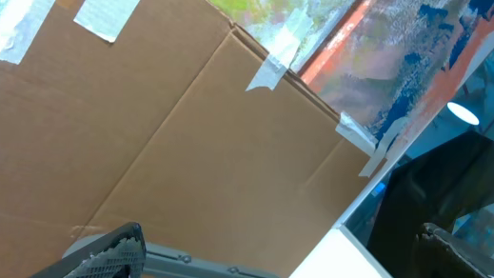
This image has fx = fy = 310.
L/R offset to the cardboard box located at (124, 132)	Left by 0.23 m.
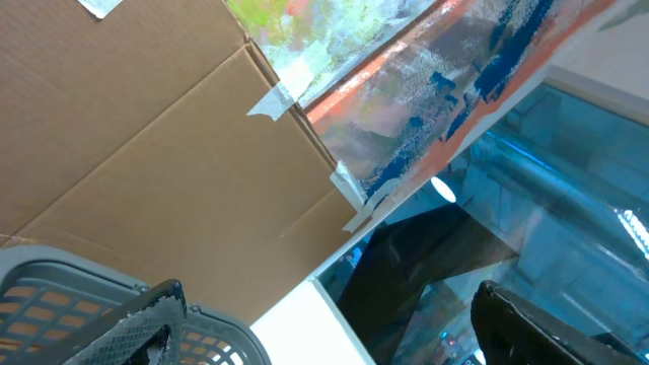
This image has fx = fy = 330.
L/R offset to the grey basket located at (59, 289)	Left by 0.30 m.
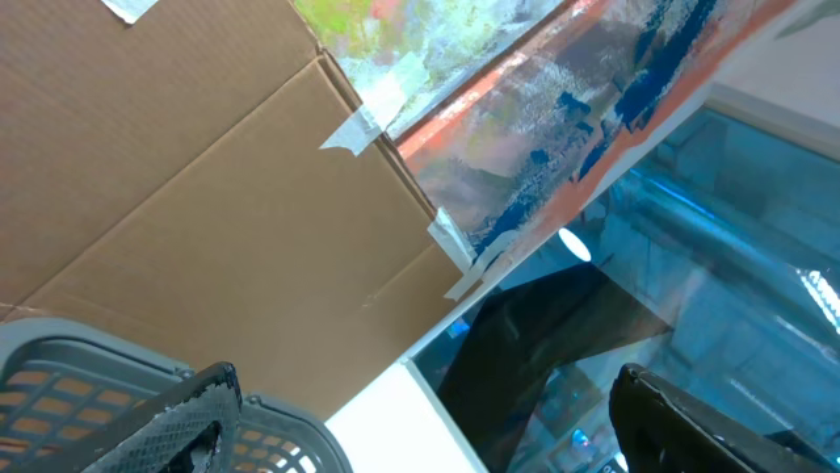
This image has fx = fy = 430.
L/R offset to the grey basket located at (80, 375)	Left by 0.29 m.
